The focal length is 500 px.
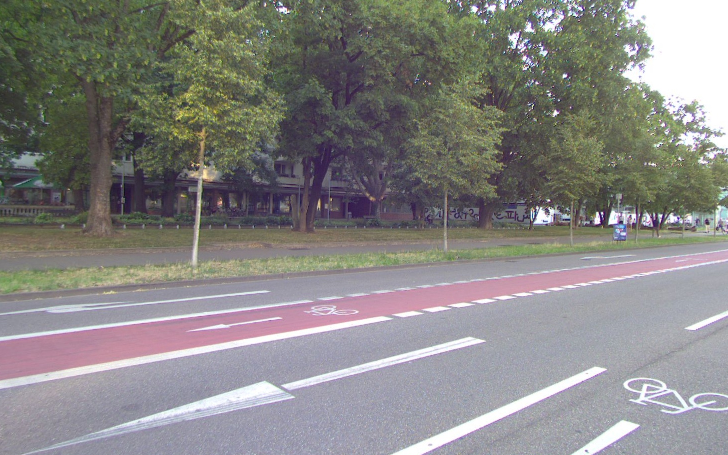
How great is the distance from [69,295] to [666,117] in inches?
2170

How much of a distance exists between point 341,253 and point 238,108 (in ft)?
23.3

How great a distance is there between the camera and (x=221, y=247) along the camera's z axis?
17.3m

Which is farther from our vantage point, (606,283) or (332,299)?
(606,283)

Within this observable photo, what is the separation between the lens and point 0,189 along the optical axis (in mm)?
41769

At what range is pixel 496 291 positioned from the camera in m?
10.2

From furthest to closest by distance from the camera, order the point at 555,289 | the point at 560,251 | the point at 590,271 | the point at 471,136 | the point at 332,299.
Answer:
the point at 560,251 → the point at 471,136 → the point at 590,271 → the point at 555,289 → the point at 332,299

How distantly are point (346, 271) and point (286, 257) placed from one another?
262 cm

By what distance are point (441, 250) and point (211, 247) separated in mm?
8491

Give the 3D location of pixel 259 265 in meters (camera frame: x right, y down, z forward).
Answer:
(-2.83, 0.98, 13.27)

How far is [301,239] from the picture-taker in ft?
67.2

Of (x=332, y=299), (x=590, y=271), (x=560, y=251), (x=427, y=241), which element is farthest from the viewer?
(x=427, y=241)

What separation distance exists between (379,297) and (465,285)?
2.68 metres

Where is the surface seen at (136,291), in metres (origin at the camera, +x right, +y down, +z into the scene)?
(-4.48, 1.21, 9.49)

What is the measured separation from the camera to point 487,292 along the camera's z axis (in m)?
10.1

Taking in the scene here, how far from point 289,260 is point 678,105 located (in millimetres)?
60133

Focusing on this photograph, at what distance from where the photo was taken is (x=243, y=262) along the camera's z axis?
44.9 ft

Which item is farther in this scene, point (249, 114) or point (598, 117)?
point (598, 117)

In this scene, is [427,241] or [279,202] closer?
[427,241]

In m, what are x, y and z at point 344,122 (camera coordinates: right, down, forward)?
(-0.71, -3.59, 17.56)

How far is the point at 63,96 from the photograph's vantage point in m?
21.6

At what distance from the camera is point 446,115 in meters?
18.1

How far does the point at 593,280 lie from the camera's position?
492 inches
